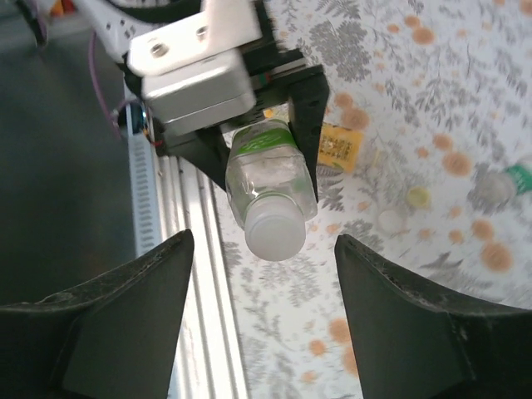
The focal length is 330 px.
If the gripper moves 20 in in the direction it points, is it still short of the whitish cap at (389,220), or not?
Nope
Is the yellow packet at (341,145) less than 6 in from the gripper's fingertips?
Nope
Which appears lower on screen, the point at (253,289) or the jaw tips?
The point at (253,289)
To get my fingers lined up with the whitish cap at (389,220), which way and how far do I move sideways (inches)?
Right 7.1 in
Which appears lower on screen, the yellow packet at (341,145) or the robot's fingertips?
The robot's fingertips
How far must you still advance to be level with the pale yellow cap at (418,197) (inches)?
9.3 in
